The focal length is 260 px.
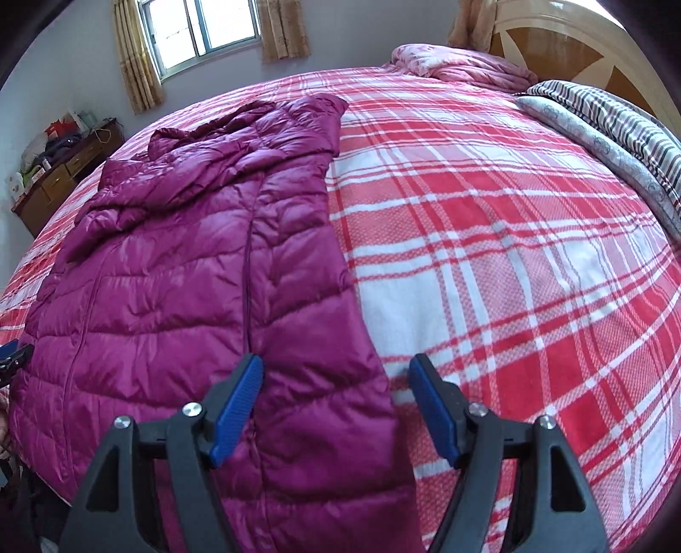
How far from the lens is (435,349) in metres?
0.12

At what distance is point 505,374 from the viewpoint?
101 mm

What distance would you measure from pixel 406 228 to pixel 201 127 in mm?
391

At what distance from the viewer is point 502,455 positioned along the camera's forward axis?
48 mm

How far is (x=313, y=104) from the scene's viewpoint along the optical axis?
26.8 cm

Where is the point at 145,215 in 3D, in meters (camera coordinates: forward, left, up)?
(0.193, 0.176, 0.071)

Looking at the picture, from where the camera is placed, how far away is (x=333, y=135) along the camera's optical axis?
23.4 centimetres

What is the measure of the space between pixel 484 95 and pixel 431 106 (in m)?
0.30

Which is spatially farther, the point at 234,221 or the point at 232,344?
the point at 234,221

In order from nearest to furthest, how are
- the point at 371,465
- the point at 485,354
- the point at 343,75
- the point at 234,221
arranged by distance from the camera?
the point at 371,465 → the point at 485,354 → the point at 234,221 → the point at 343,75

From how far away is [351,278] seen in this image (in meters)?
0.14

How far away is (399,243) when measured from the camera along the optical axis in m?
0.15

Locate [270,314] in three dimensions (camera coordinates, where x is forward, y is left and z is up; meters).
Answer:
(0.124, 0.030, -0.012)

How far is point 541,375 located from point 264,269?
15.7 cm

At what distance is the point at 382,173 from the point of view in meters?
0.20

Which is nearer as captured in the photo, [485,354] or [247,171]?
[485,354]

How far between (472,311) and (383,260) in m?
0.06
